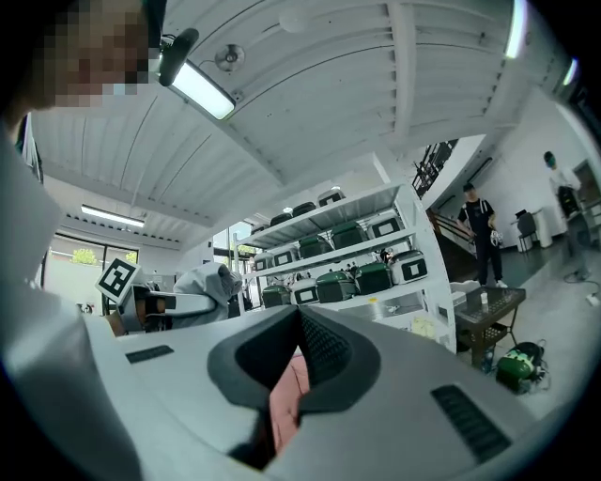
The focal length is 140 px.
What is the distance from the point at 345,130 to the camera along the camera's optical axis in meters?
1.55

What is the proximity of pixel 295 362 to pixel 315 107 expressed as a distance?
222.6 centimetres

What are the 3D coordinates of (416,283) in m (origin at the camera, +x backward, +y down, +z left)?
(-0.889, 0.345, -0.894)

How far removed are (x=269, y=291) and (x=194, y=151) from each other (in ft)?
6.44

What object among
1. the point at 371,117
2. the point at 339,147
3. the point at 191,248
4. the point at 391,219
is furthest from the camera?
the point at 191,248

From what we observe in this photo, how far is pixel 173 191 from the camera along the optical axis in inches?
72.80

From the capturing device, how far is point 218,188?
2.15m

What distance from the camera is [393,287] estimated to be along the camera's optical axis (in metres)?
1.03

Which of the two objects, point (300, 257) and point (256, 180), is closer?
point (300, 257)

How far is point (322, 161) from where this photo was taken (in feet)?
6.58

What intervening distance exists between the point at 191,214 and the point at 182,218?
0.705 ft

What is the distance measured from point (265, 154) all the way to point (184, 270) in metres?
4.30

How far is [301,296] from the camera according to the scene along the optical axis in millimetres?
1364

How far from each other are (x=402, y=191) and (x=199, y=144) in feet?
8.13

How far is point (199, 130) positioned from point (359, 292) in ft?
7.68

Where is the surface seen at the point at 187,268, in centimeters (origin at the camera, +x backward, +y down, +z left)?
(-379.7, 95.4, 362.7)

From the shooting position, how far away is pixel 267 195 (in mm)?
2391

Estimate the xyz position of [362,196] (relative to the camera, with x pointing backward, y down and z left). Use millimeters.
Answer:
(-1165, -368, -550)

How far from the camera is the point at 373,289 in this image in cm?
106.6

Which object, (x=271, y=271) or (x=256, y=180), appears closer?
(x=271, y=271)

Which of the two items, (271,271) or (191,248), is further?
(191,248)

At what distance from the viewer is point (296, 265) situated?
1288 millimetres

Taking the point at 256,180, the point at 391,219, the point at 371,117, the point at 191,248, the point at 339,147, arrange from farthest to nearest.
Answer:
1. the point at 191,248
2. the point at 256,180
3. the point at 339,147
4. the point at 371,117
5. the point at 391,219
